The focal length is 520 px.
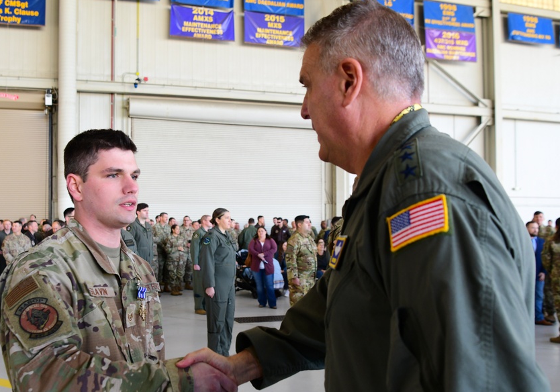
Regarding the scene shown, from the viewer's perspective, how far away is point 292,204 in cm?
1572

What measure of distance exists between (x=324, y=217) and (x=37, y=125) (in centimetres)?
861

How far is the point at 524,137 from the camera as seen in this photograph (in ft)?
55.8

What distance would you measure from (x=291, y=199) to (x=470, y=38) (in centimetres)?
744

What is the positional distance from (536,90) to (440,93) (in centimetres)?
359

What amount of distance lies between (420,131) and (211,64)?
1420 cm

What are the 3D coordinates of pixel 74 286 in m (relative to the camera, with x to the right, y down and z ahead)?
(-0.68, 0.30, 1.68)

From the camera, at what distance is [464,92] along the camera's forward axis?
53.9ft

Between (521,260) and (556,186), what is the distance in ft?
61.0

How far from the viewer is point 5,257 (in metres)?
10.5

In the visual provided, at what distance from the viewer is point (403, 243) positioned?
92cm

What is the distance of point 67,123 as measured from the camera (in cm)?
1318

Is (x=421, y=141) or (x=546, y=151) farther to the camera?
(x=546, y=151)

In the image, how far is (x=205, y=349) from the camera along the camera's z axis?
183 cm

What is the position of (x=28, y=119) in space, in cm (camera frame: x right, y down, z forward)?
(-679, -206, 1384)

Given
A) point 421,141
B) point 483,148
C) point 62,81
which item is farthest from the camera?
point 483,148

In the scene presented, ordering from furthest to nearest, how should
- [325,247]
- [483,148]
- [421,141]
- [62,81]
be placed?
[483,148] → [62,81] → [325,247] → [421,141]

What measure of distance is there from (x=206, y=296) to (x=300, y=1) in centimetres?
1137

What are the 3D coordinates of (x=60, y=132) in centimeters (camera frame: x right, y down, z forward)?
(-567, -164, 1327)

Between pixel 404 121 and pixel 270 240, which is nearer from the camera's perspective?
pixel 404 121

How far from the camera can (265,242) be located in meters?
10.3

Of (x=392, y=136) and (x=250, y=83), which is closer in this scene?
(x=392, y=136)

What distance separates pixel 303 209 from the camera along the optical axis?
51.7 feet
